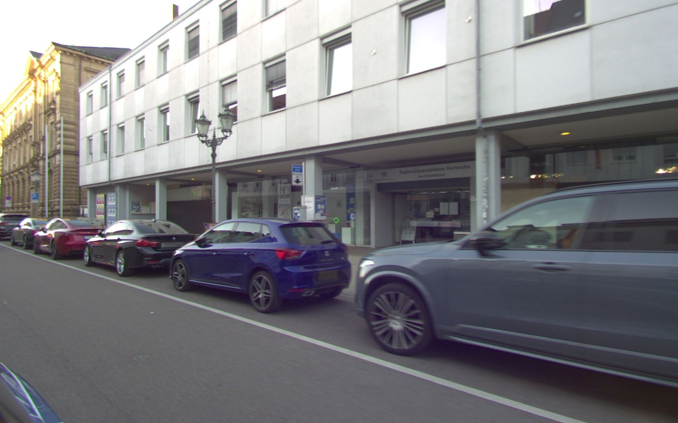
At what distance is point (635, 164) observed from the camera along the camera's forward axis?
415 inches

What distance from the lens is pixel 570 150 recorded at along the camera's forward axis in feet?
37.8

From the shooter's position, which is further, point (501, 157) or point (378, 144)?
point (378, 144)

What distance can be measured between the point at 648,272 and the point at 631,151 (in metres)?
9.95

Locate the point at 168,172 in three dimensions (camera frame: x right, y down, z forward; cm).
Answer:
(-939, -209, 2050)

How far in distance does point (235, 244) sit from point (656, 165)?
1102cm

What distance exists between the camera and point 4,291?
23.5 ft

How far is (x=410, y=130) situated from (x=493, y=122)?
225 cm

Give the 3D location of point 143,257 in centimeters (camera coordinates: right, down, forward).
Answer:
(-459, 106, 873)

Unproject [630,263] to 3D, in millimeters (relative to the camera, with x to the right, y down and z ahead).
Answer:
(2099, 365, 2817)

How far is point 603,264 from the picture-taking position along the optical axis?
9.53ft

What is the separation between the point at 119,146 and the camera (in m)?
25.5

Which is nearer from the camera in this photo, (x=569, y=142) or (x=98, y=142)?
(x=569, y=142)

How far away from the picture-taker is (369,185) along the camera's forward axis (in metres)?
16.4

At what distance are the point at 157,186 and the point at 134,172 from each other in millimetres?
4071

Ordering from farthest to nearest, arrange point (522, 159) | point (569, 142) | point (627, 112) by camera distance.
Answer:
point (522, 159), point (569, 142), point (627, 112)

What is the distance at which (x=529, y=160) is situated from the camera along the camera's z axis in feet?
39.4

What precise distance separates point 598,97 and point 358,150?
6661mm

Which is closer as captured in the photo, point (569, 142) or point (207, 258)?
point (207, 258)

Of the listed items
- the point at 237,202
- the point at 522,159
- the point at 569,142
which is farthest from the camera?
the point at 237,202

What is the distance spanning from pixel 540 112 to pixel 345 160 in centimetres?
737

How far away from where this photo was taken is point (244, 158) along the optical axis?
15825 mm

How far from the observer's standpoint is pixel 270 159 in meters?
15.0
